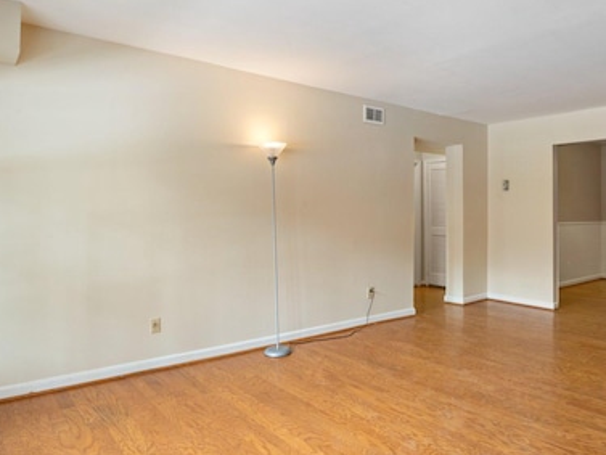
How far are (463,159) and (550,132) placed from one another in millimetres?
1115

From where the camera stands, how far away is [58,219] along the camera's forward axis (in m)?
3.35

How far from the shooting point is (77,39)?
3.38 metres

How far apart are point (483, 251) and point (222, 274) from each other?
12.6ft

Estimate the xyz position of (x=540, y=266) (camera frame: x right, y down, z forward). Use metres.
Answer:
(3.07, 0.49, 5.66)

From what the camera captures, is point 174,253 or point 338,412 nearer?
point 338,412

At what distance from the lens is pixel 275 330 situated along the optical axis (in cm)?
436

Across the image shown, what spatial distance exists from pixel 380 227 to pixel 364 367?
1.82m

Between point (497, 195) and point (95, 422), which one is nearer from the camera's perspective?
point (95, 422)

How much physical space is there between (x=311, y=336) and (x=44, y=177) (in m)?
2.63

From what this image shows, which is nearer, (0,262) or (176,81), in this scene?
(0,262)

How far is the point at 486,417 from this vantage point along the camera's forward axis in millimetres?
2721

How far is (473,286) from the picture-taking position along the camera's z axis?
239 inches

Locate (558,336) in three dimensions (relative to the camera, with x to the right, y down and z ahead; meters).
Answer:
(2.55, 1.08, 4.38)

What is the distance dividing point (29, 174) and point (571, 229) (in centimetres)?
759

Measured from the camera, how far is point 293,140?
4.41 metres

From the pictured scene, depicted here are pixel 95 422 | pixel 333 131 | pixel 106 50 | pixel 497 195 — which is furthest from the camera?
pixel 497 195

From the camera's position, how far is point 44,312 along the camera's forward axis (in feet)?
10.9

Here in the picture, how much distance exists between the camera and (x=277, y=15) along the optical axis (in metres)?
2.90

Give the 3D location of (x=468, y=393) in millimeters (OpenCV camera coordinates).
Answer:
(1143, 1128, 3098)

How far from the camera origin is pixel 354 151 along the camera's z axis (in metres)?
4.84

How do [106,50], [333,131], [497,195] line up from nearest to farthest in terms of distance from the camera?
[106,50], [333,131], [497,195]

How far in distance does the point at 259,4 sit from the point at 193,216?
5.86 feet
